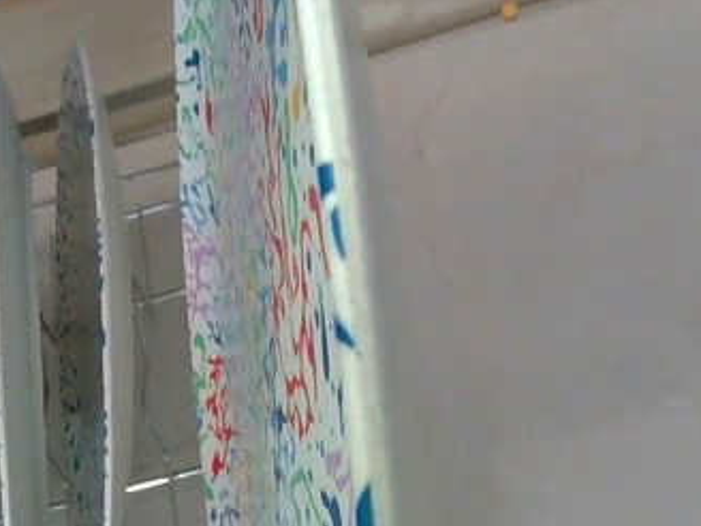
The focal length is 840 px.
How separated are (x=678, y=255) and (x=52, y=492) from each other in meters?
0.378

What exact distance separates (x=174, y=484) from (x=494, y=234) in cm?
23.4

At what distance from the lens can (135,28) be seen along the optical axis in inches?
20.70

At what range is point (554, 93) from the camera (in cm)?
53.1

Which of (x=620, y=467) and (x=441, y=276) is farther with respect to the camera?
(x=441, y=276)

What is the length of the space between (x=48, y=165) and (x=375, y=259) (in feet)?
1.869

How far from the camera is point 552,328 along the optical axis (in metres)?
0.470

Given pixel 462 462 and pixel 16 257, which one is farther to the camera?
pixel 462 462

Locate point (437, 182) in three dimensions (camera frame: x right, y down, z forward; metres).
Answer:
(0.054, -0.049, 0.523)

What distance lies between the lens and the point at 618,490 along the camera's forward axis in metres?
0.427

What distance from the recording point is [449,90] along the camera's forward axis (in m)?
0.549

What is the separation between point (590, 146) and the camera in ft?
1.677

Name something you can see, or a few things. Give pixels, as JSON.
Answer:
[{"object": "squiggle-patterned plate", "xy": [263, 219]}]

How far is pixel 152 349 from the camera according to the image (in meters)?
0.511

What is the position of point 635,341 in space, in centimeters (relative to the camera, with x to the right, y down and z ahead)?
(15.9, 4.3, 45.6)

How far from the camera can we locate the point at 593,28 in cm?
54.5

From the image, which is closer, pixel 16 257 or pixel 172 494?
pixel 16 257

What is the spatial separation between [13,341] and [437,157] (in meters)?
0.308
